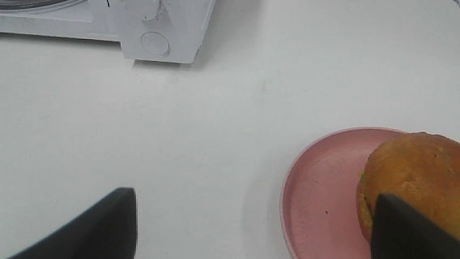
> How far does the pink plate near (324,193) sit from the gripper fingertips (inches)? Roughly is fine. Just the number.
12
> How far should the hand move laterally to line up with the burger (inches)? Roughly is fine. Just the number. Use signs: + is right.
5
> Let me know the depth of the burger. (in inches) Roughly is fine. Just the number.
12
